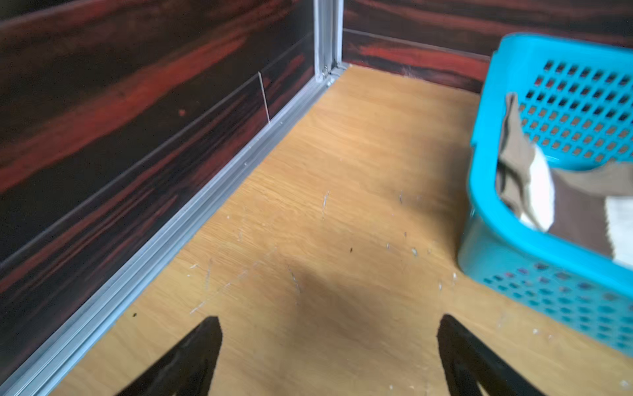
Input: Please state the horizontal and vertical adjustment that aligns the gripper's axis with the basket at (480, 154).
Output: 9.9 centimeters to the right and 4.9 centimeters up to line up with the basket at (480, 154).
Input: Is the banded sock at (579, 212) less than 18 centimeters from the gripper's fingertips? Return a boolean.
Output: false
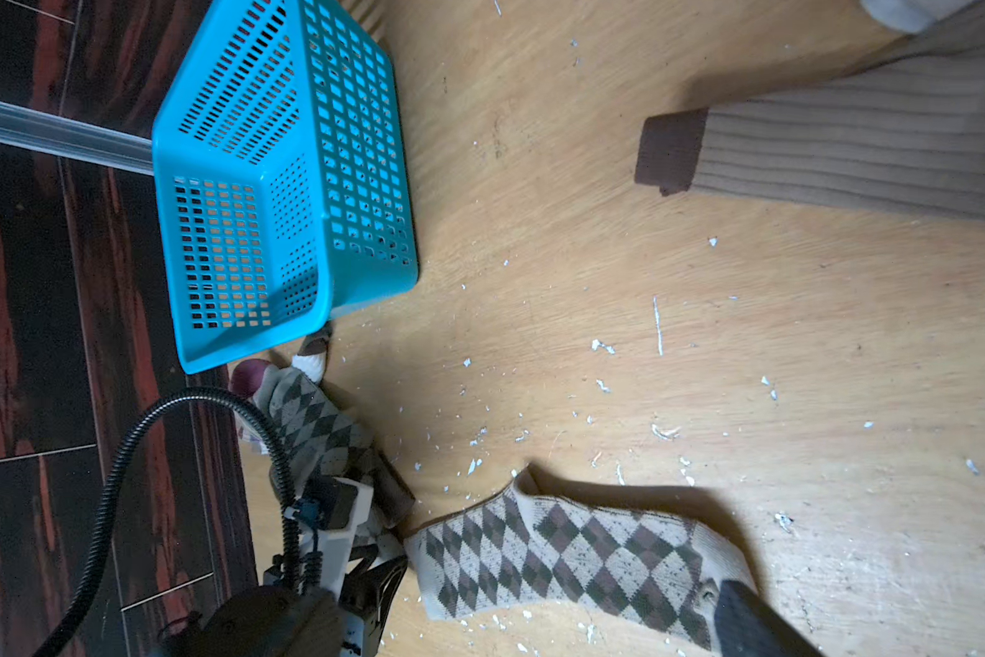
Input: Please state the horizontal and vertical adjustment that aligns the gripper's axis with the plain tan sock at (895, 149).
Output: 15.4 centimeters to the right and 8.7 centimeters up to line up with the plain tan sock at (895, 149).
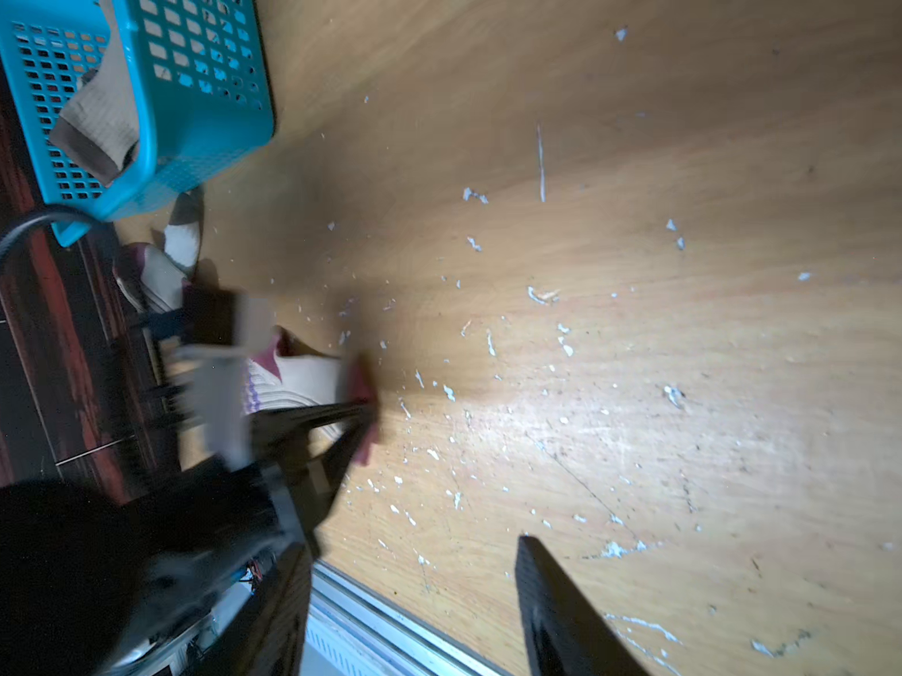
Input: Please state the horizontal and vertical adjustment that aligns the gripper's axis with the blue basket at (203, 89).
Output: 12.7 centimeters to the left and 11.2 centimeters up to line up with the blue basket at (203, 89).
